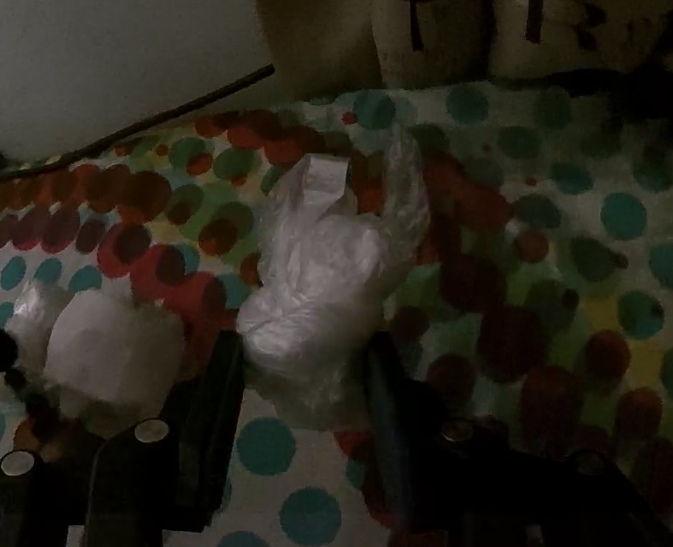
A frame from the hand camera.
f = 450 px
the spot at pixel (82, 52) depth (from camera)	22.3 centimeters
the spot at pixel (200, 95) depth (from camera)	25.6 centimeters
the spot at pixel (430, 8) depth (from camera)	17.2 centimeters
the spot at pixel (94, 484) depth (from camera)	6.2 centimeters
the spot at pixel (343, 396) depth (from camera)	11.3 centimeters
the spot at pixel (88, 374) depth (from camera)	15.1 centimeters
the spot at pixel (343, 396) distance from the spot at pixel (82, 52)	25.3 centimeters
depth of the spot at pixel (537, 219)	19.7 centimeters
